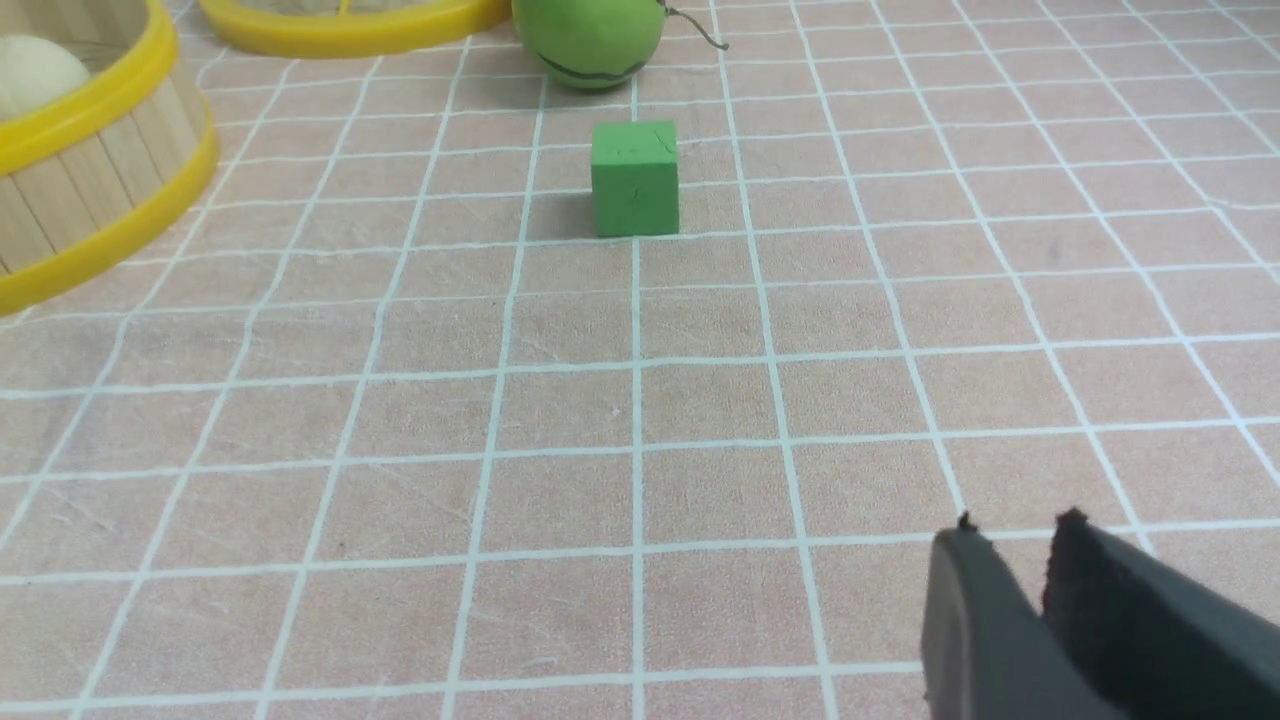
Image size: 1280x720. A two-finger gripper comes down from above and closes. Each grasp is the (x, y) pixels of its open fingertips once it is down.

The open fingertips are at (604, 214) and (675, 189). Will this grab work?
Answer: No

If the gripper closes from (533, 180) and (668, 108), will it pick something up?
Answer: No

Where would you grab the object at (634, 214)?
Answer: [[571, 197], [703, 195]]

